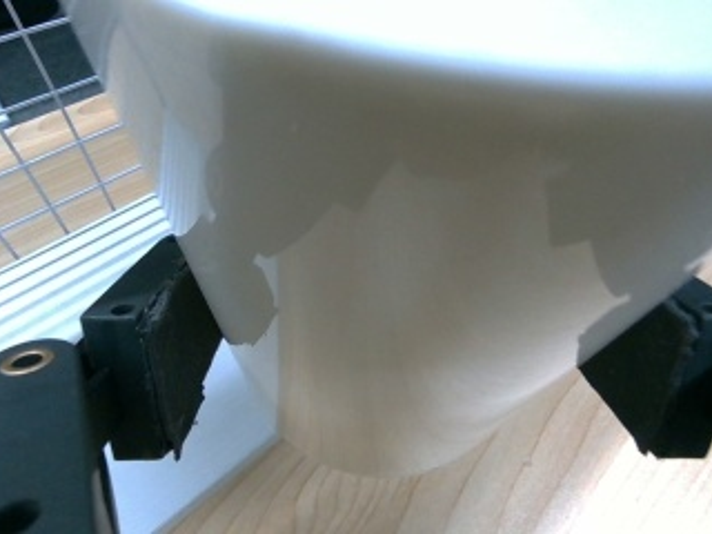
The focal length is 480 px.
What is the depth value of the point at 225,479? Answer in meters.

0.183 meters

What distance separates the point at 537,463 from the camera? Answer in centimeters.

19.7 centimeters

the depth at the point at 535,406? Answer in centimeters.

21.3 centimeters

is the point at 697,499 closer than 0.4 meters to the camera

Yes

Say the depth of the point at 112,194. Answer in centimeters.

28.1 centimeters

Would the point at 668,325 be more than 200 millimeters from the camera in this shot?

No

